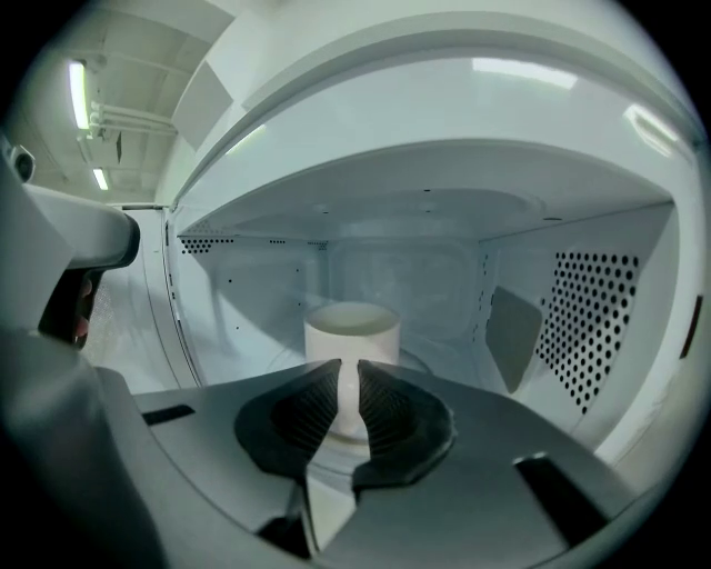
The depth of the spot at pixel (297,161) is 4.0 cm.
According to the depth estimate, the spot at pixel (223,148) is 5.6 cm from the camera.
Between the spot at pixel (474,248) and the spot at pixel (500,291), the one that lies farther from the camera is the spot at pixel (474,248).
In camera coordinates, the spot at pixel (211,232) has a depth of 12.9 cm.
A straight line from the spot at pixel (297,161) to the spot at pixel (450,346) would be 30.9 cm long.
